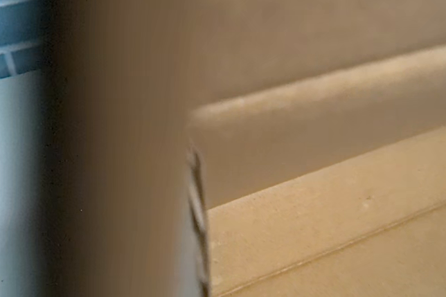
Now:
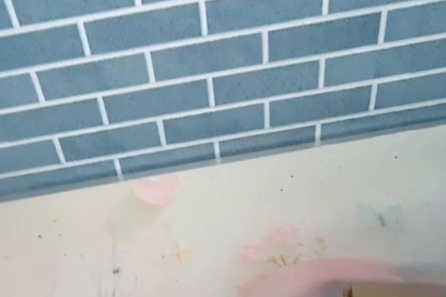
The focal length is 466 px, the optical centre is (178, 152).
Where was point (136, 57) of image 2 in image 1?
out of view
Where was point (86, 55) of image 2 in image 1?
out of view
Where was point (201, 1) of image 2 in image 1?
out of view
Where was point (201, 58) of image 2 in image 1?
out of view
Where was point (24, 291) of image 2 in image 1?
out of view
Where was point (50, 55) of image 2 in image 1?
out of view
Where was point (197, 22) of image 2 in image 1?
out of view
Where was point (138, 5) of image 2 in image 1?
out of view
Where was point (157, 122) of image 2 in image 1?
out of view
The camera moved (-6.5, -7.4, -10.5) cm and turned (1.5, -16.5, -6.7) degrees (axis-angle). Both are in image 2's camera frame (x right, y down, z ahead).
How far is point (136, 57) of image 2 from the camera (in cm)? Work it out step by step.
In image 1: out of view, so can't triangulate
Depth ~ 50.2 cm
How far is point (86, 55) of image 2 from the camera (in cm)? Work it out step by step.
In image 1: out of view, so can't triangulate
Depth ~ 49.7 cm
